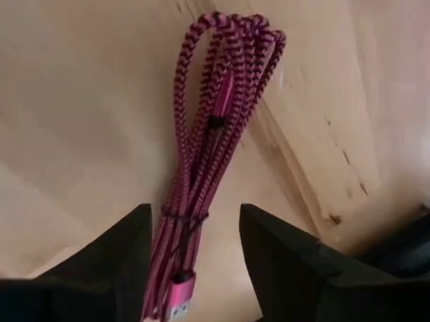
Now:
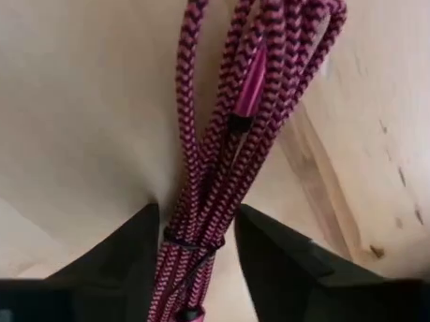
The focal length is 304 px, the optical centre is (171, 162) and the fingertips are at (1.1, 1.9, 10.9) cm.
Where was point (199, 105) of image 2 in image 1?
[190, 108]
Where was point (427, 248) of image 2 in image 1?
[373, 213]
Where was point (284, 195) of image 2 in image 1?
[259, 176]
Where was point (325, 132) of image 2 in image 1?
[285, 125]
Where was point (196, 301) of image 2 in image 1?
[188, 265]
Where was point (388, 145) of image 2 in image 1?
[333, 134]
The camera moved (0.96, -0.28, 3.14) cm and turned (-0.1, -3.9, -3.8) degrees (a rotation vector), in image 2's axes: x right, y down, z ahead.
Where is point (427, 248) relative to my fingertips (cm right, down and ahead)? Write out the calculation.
Same point in image 1: (373, 213)
Lens distortion: small
Without the rotation = (373, 213) rotated by (0.1, 3.9, 3.8) degrees = (400, 230)
Shift in x = 400 - 427 = -27 px
Pixels from centre = 400 - 171 = 229 px
Depth = (focal length * move right - pixels from centre * move ahead) / shift = (304 * 0.96 - 229 * 3.14) / (-27) = (291.84 - 719.06) / (-27) = -427.22 / (-27) = 15.8 cm
Right of the camera ~ 13.5 cm
Down from the camera ~ 4.5 cm
Offset = (right, down, depth) - fingertips = (13.5, 4.5, 15.8) - (1.1, 1.9, 10.9) = (12.4, 2.6, 4.9) cm
Would closing now pinch that exact spot? no
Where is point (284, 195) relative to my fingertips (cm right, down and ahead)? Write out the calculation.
Same point in image 1: (259, 176)
Lens distortion: small
Without the rotation = (259, 176) rotated by (0.1, 3.9, 3.8) degrees = (281, 182)
Shift in y = 182 - 195 = -13 px
Pixels from centre = 182 - 162 = 20 px
Depth = (focal length * move down - pixels from centre * move ahead) / shift = (304 * (-0.28) - 20 * 3.14) / (-13) = (-85.12 - 62.8) / (-13) = -147.92 / (-13) = 11.4 cm
Right of the camera = (x - centre x) * depth / focal length = (284 - 171) * 11.4 / 304 = 4.2 cm
Down from the camera = (y - centre y) * depth / focal length = (195 - 162) * 11.4 / 304 = 1.2 cm
Offset = (right, down, depth) - fingertips = (4.2, 1.2, 11.4) - (1.1, 1.9, 10.9) = (3.1, -0.7, 0.5) cm
Would closing now pinch that exact spot? maybe
